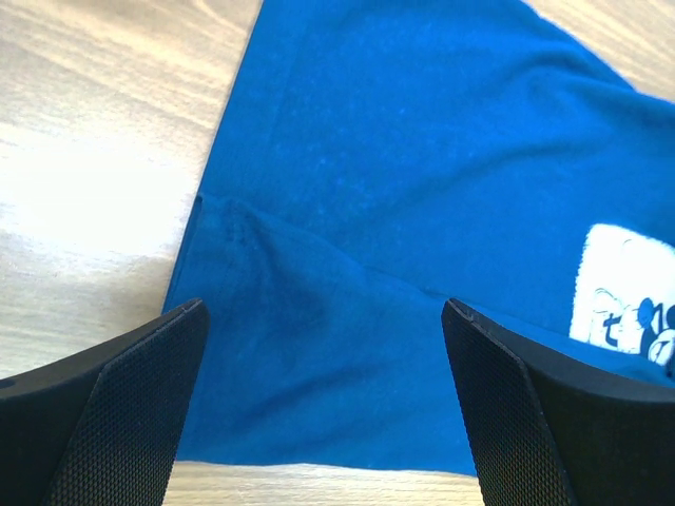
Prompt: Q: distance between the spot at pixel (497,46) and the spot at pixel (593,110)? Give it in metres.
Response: 0.10

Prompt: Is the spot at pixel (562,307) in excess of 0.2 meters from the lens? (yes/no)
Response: yes

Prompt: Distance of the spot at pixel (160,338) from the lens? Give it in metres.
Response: 0.11

